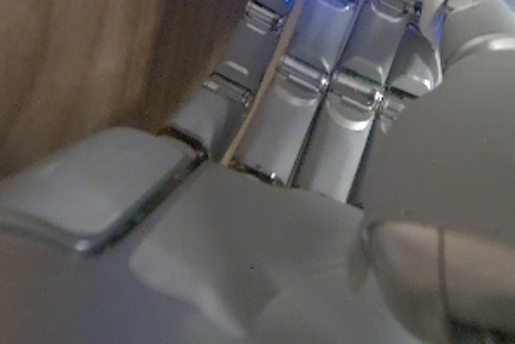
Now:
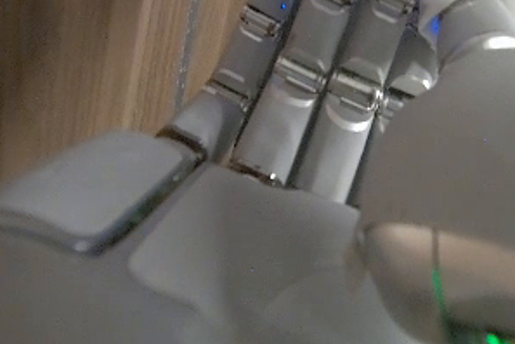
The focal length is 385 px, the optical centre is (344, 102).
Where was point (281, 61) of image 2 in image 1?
moved
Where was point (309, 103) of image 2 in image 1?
moved
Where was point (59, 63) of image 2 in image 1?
hidden
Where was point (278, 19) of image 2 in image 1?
moved
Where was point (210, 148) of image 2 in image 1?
on the gripper
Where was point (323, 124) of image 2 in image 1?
moved
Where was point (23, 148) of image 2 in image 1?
hidden
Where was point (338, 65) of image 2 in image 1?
moved
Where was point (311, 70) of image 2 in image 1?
moved
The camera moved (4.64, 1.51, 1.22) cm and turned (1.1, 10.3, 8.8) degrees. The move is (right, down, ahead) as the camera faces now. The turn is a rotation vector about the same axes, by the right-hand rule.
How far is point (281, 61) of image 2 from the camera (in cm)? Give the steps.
Match in image 1: it moved, so can't triangulate
Depth by eye ≈ 10.8 cm
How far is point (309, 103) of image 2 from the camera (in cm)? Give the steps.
Match in image 1: it moved, so can't triangulate
Depth by eye ≈ 10.7 cm
